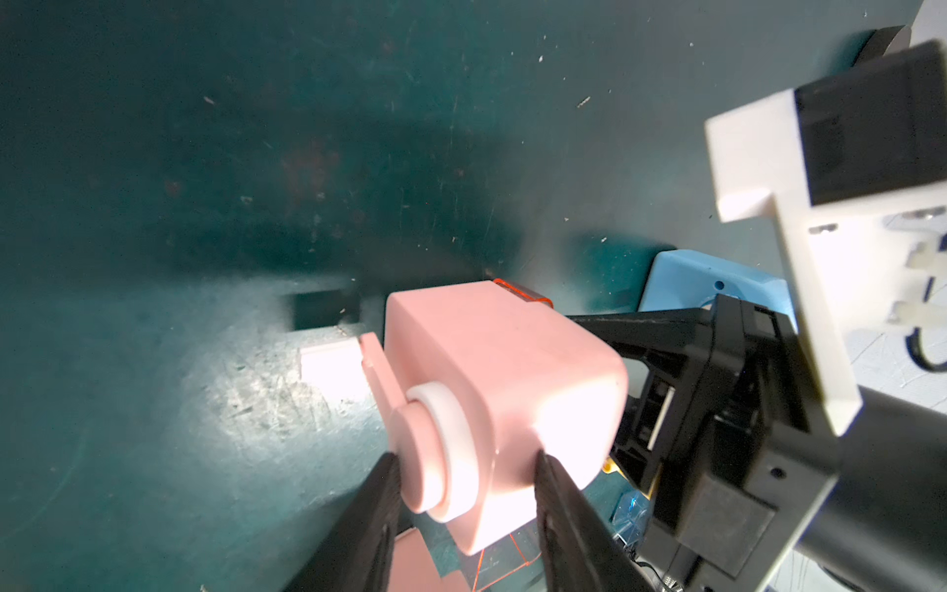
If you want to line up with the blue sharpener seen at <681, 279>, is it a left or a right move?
Hmm, right.

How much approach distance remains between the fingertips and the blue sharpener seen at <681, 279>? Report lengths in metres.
Close to 0.140 metres.

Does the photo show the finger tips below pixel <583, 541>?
No.

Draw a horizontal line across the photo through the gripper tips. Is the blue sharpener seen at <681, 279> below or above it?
The blue sharpener seen at <681, 279> appears above the gripper tips in the photo.

